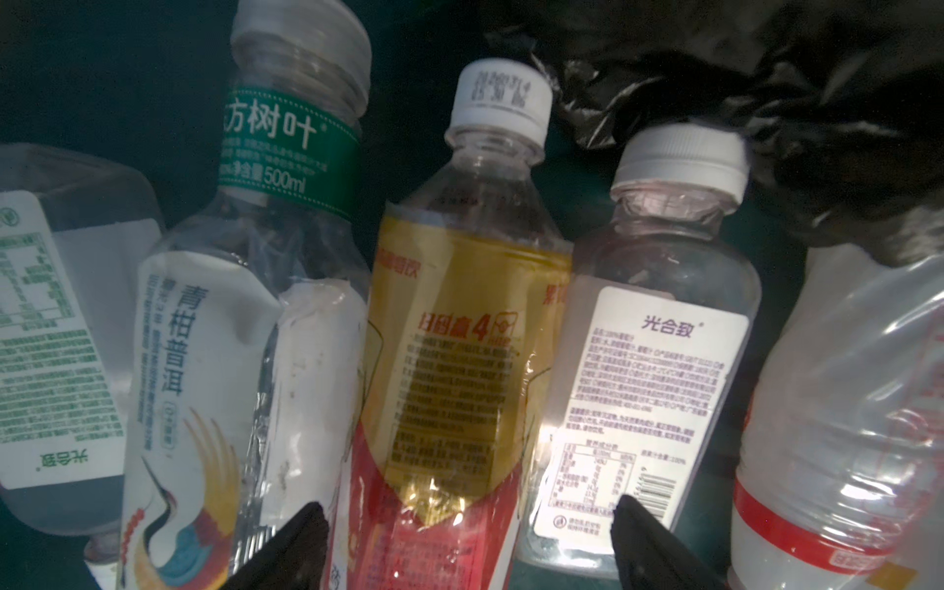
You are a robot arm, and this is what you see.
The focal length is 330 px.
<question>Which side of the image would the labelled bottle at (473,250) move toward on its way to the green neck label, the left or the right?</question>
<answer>left</answer>
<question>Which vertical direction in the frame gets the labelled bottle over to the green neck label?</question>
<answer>up</answer>
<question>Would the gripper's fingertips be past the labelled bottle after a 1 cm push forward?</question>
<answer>no</answer>
